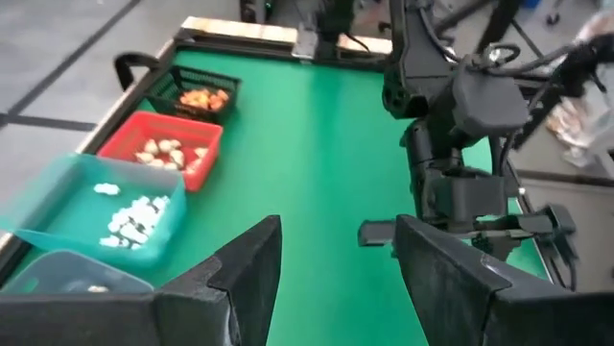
Find the depth of pixel <412, 225>.
[A] 9.4 centimeters
[B] 20.3 centimeters
[A] 9.4 centimeters
Find the depth of pixel <342, 18>.
[A] 66.6 centimeters
[B] 100.1 centimeters
[C] 44.3 centimeters
[A] 66.6 centimeters
Find the depth of pixel <250, 89>.
[A] 126.1 centimeters
[B] 20.4 centimeters
[C] 68.7 centimeters
[D] 37.4 centimeters
[C] 68.7 centimeters
Find the depth of pixel <26, 54>.
[A] 203.0 centimeters
[B] 93.8 centimeters
[C] 439.6 centimeters
[D] 951.8 centimeters
[A] 203.0 centimeters
Find the depth of pixel <301, 93>.
[A] 39.7 centimeters
[B] 69.7 centimeters
[C] 22.6 centimeters
[D] 12.9 centimeters
[B] 69.7 centimeters
Find the depth of pixel <25, 250>.
[A] 21.5 centimeters
[B] 39.7 centimeters
[C] 73.4 centimeters
[B] 39.7 centimeters
How far into the scene is pixel <352, 283>, counting from the camera?
[A] 42.3 centimeters
[B] 124.3 centimeters
[C] 72.5 centimeters
[A] 42.3 centimeters
how far between pixel <250, 89> and pixel <25, 250>
[A] 47.1 centimeters
[B] 33.0 centimeters
[A] 47.1 centimeters
